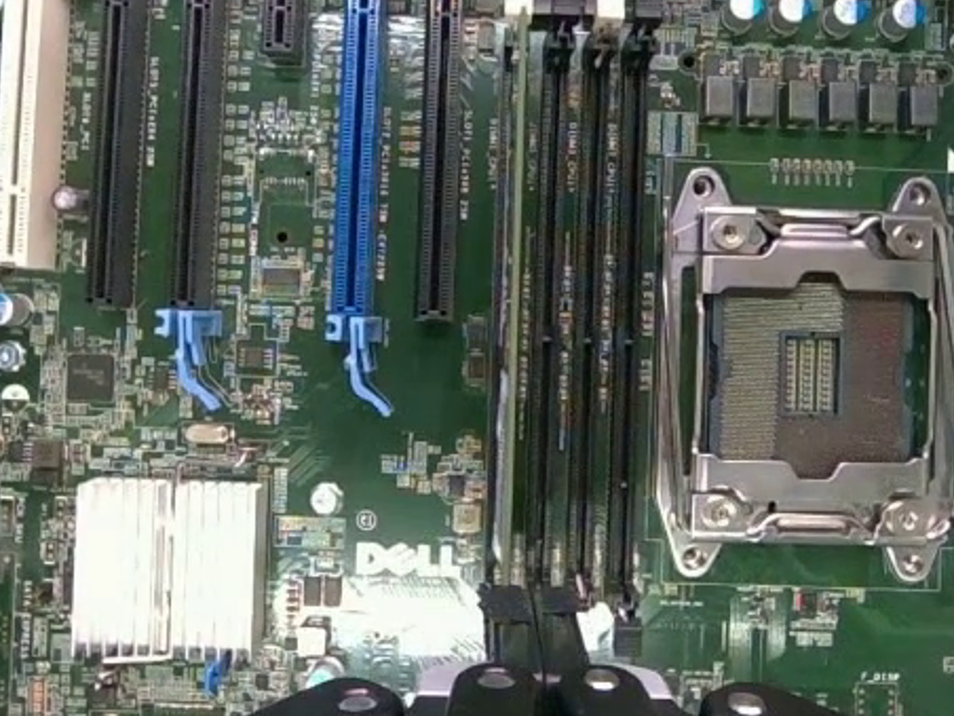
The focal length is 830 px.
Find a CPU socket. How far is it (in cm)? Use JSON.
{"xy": [813, 415], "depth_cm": 21.0}
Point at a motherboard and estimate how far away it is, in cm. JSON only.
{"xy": [475, 203], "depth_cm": 21.4}
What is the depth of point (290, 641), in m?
0.210
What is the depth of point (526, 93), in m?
0.205
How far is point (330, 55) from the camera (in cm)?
21.5
